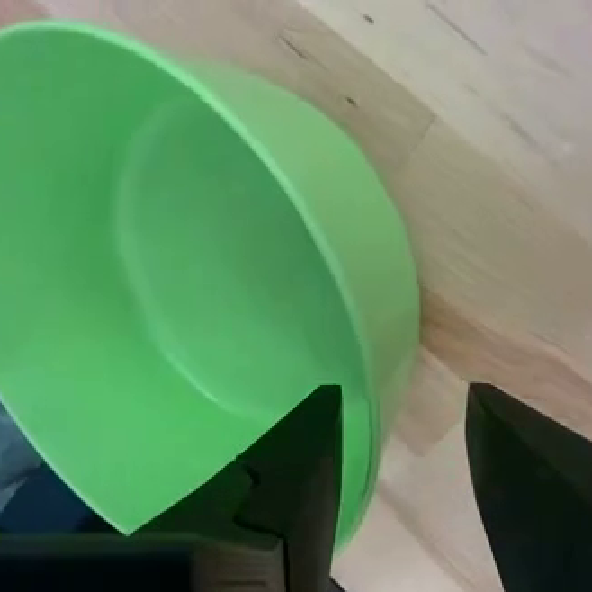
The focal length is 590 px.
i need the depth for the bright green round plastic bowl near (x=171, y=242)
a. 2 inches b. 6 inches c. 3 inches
b
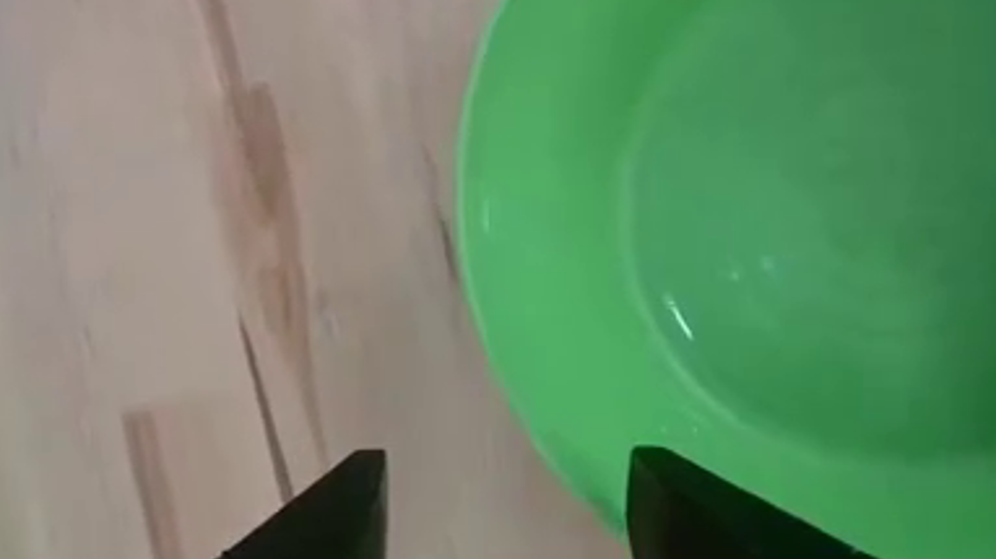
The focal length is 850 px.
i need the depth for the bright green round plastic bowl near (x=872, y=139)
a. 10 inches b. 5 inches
b
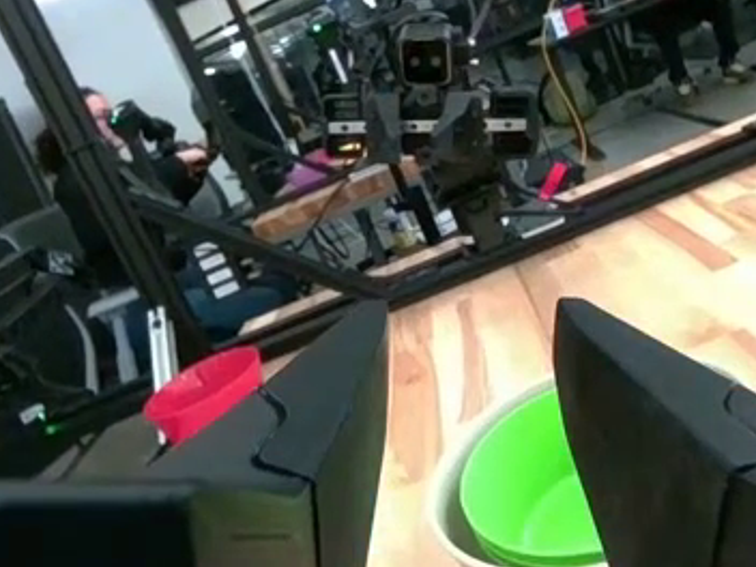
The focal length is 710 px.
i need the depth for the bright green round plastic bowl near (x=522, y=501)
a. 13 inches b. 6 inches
a
